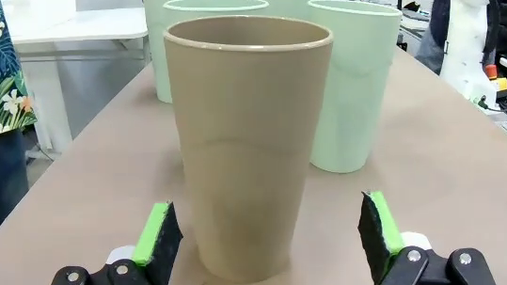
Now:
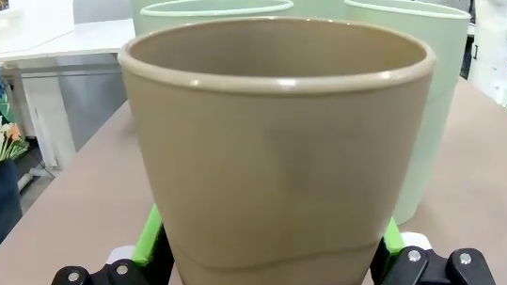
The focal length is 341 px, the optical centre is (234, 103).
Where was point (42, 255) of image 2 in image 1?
[65, 188]
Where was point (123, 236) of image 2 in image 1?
[130, 174]
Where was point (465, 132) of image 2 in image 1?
[418, 112]
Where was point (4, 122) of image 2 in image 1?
[18, 95]
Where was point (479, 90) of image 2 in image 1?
[444, 82]
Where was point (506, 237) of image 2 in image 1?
[438, 190]
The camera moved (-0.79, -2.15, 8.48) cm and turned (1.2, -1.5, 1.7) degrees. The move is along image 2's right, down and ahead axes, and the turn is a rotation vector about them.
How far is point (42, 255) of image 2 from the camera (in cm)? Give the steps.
In image 1: (65, 188)
Lens distortion: too large to triangulate
Depth ≈ 21.1 cm
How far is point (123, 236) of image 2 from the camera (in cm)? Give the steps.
In image 1: (130, 174)
Lens distortion: too large to triangulate
Depth ≈ 23.6 cm
